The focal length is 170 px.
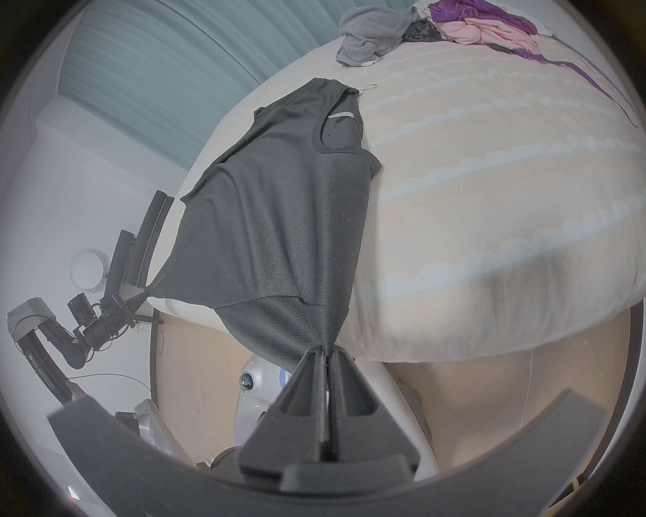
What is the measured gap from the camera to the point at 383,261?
0.12 m

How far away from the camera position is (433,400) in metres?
0.35

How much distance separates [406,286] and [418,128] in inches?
6.33

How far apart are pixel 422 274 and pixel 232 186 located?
1.067 ft

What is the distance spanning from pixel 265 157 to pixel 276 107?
0.18m

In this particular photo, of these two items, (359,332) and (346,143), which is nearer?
(359,332)

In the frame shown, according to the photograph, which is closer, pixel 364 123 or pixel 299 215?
pixel 299 215

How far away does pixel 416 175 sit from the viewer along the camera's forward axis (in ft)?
0.42

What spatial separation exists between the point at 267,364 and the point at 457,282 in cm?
39.5

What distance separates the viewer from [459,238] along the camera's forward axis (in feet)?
0.33

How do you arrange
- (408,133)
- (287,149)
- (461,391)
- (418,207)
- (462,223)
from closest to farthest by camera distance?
(462,223), (418,207), (408,133), (287,149), (461,391)

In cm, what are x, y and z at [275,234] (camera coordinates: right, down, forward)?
(-4.7, -2.4, 17.3)

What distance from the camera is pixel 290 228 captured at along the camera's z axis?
16.4cm

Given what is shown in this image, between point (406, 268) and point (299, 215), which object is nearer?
point (406, 268)

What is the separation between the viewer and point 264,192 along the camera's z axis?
0.21 metres

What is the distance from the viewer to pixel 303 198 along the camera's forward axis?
16.7 centimetres

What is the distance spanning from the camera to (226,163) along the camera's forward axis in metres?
0.36

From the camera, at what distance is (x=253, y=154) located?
29.3 centimetres

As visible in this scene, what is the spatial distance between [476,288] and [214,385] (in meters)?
1.24

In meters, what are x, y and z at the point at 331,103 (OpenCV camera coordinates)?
(0.014, -0.244, 0.219)

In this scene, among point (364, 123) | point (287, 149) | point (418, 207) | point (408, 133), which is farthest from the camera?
point (287, 149)

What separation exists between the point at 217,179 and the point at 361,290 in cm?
44.9

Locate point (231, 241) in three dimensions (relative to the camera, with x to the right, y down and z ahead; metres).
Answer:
(-0.126, -0.024, 0.225)
